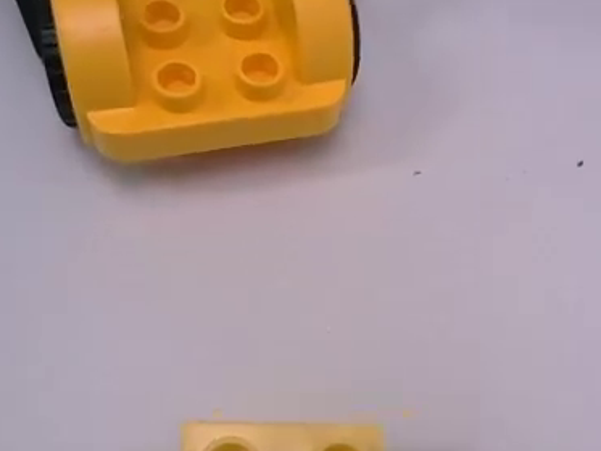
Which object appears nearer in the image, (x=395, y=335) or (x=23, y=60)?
(x=395, y=335)

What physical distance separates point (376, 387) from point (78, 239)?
67 millimetres

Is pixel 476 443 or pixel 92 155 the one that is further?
pixel 92 155

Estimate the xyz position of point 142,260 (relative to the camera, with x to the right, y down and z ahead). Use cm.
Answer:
(-3.2, 0.7, 12.9)

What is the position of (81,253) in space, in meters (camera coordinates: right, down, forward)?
(-0.044, 0.006, 0.128)

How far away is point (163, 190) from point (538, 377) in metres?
0.09

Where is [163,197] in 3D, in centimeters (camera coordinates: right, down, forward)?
(-2.9, -0.6, 13.6)

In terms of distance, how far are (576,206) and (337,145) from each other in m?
0.06

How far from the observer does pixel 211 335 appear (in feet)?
0.40

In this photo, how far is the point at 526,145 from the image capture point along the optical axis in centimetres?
15.1

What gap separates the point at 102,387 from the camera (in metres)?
0.12

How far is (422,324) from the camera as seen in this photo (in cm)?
12.6

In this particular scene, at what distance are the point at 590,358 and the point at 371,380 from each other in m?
0.05

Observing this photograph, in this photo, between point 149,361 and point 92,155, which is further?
point 92,155

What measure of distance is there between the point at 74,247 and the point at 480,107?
0.10 metres

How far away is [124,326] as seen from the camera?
12.1 centimetres

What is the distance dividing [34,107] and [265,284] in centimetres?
6.7

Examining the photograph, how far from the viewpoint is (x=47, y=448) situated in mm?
109

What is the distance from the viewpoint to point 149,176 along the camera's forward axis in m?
0.14

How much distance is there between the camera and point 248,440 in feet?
0.30

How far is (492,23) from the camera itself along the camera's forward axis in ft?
0.56
